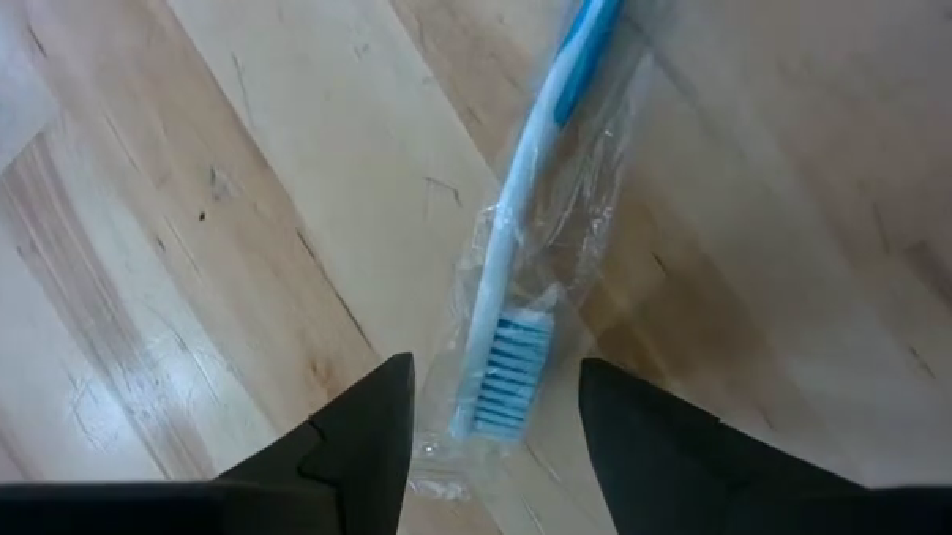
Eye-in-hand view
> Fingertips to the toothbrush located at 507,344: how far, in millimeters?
11 mm
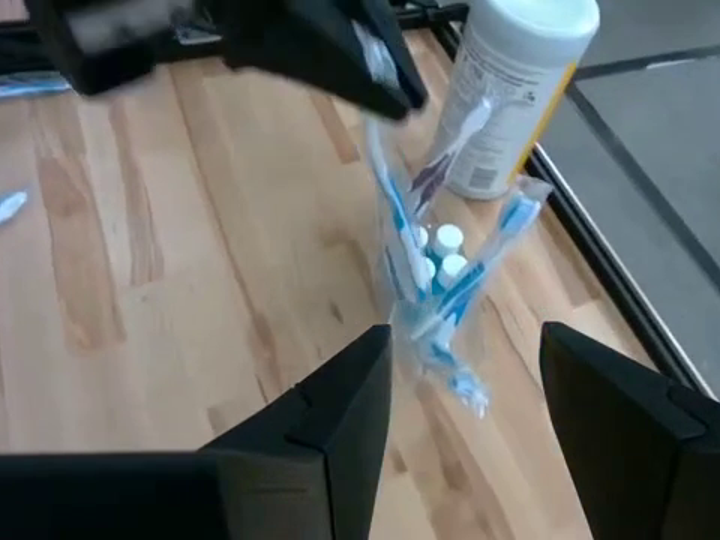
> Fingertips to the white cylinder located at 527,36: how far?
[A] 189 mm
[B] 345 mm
[B] 345 mm
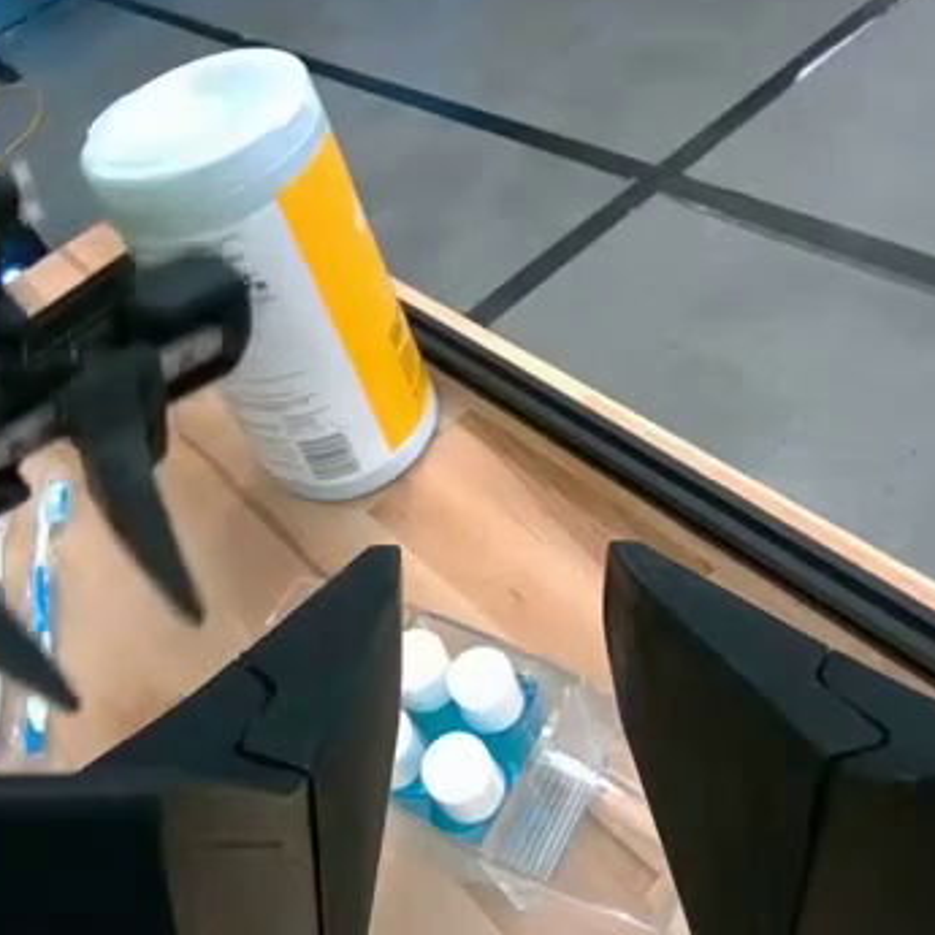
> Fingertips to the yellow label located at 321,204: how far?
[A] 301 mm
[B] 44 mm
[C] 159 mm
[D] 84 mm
[A] 301 mm
